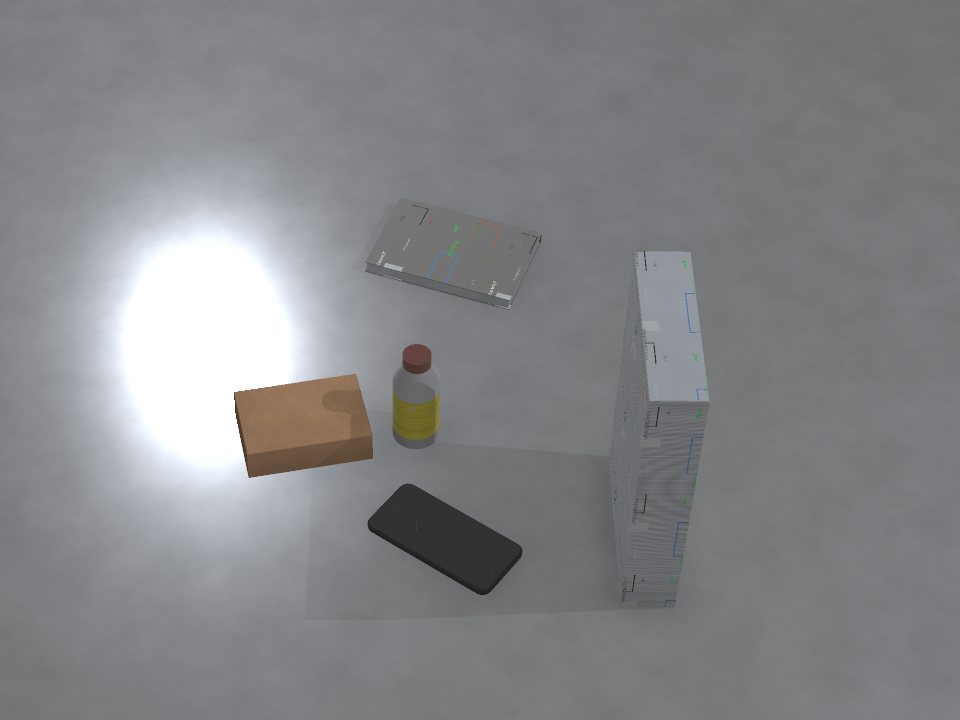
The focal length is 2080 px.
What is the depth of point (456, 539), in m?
2.098
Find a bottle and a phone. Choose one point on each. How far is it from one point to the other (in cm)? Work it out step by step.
Bottle: at (416, 399), depth ≈ 213.4 cm
Phone: at (445, 538), depth ≈ 209.8 cm
Offset in the image plane ≈ 14.3 cm
Depth offset = 213.4 - 209.8 = 3.6 cm
Distance = √(offset in the image plane² + depth offset²) = √(14.3² + 3.6²) = 14.7 cm
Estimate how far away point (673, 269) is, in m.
1.954
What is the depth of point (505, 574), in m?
2.076
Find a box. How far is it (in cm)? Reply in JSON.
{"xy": [657, 427], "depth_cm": 186.4}
